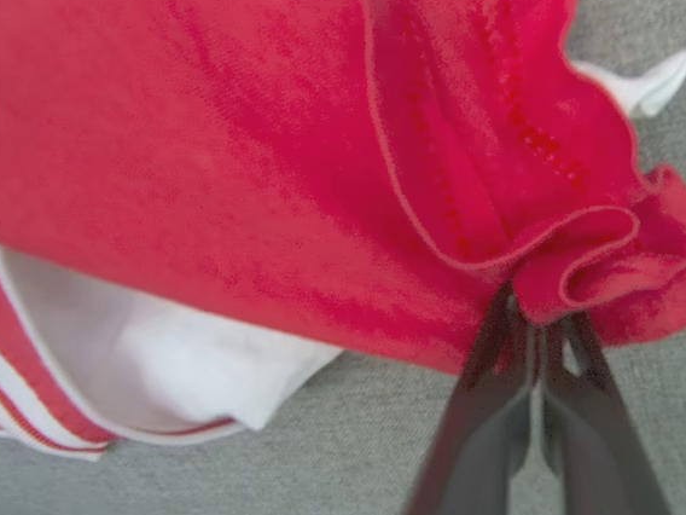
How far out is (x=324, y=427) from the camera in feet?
0.551

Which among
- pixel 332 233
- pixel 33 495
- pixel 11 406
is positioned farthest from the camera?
pixel 33 495

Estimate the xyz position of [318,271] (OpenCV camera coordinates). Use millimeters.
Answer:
(-5, 3, 130)

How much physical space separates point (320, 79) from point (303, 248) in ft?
0.114

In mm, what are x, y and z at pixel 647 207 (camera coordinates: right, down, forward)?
(56, -9, 101)

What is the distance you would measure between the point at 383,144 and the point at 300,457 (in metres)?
0.098

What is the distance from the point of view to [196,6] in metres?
0.129

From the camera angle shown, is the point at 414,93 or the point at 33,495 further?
the point at 33,495

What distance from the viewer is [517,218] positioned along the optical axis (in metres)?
0.112

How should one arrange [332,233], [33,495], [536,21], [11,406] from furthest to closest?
[33,495] > [11,406] > [332,233] > [536,21]

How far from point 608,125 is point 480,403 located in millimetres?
57

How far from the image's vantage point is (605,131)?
10.0 cm

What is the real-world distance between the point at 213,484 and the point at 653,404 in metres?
0.135

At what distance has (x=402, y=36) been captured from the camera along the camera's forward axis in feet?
0.373

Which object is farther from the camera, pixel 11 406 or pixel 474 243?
pixel 11 406

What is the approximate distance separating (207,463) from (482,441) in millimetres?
142

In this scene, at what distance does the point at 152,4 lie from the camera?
0.419 ft

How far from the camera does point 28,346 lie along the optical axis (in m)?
0.188

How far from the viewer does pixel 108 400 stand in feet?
0.595

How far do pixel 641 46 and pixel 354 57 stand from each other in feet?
0.182

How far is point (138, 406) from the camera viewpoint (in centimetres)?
18.1

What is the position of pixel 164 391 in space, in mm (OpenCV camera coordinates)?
(-45, 35, 175)
